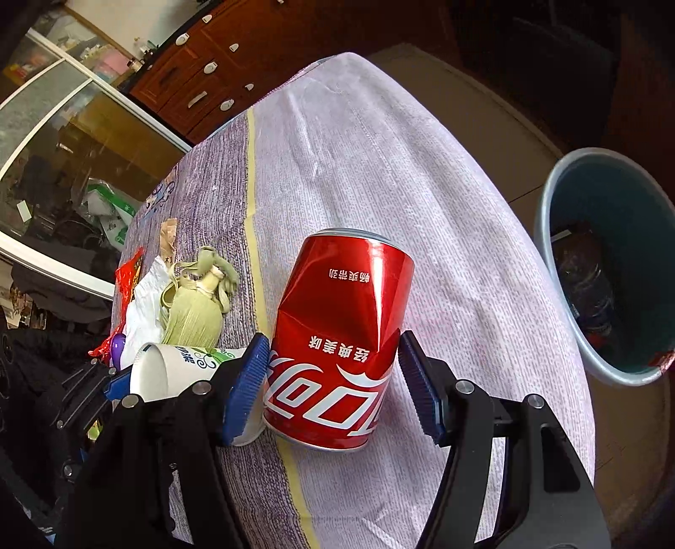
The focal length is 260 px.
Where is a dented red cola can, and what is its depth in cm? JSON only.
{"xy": [341, 313], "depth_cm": 10.2}
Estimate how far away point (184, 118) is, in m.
1.00
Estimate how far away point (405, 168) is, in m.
0.17
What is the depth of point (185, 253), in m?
0.27
